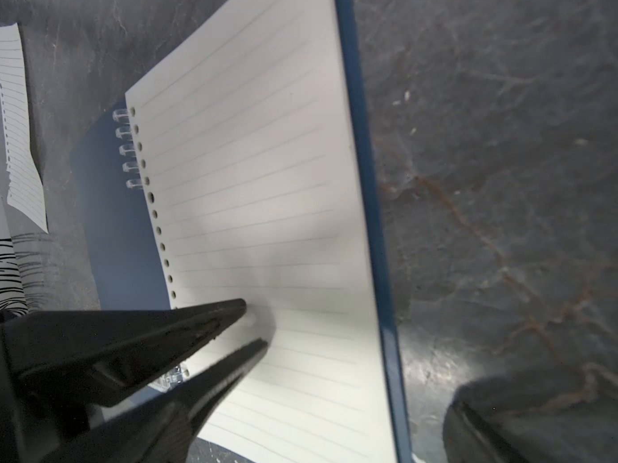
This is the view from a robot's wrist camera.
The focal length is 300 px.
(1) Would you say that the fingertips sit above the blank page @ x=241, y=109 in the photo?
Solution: No.
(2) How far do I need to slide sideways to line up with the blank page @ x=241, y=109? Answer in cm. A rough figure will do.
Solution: My estimate is 3 centimeters left.
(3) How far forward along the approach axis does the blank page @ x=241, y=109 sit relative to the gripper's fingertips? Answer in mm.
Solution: 78 millimeters or so.
